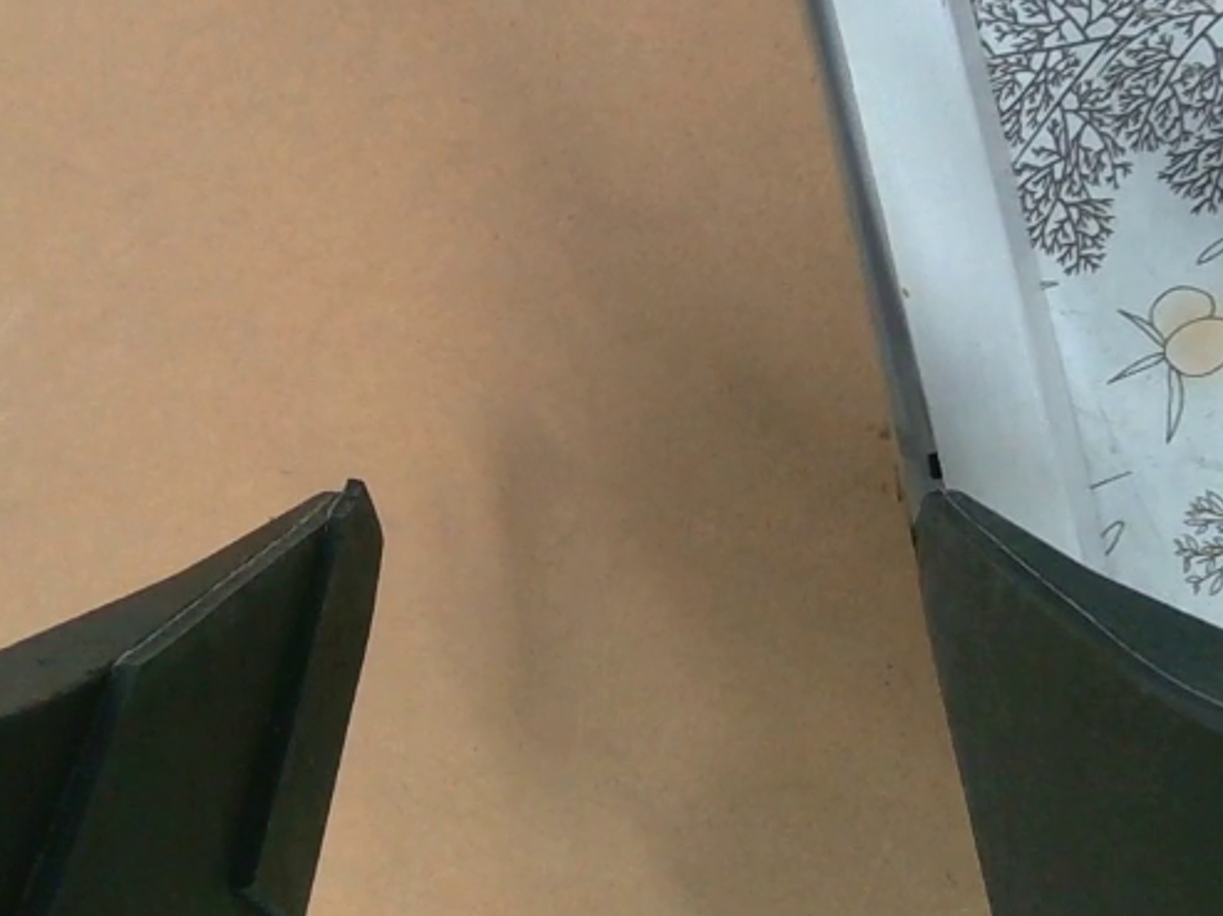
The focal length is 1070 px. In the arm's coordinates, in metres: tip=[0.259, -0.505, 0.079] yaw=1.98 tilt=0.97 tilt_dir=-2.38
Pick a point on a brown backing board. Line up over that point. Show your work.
Brown backing board: at (279, 160)
Where the gripper would land: (753, 479)
Error right in the image: about -0.113 m
Error up in the image: about 0.066 m
Image right, in the arm's axes = (cos(yaw), sin(yaw)) = (cos(1.98), sin(1.98)) = (-0.398, 0.917)
Image up, in the arm's axes = (-sin(yaw), cos(yaw)) = (-0.917, -0.398)
Move = error right * image right + error up * image up = -0.113 * (-0.398, 0.917) + 0.066 * (-0.917, -0.398) = (-0.016, -0.130) m
Target = tip + move = (0.259, -0.505) + (-0.016, -0.130) = (0.243, -0.635) m
Length of the move = sqrt((-0.016)^2 + (-0.130)^2) = 0.131 m
Lined up to begin with (within 0.02 m)? 0.131 >= 0.02, so no
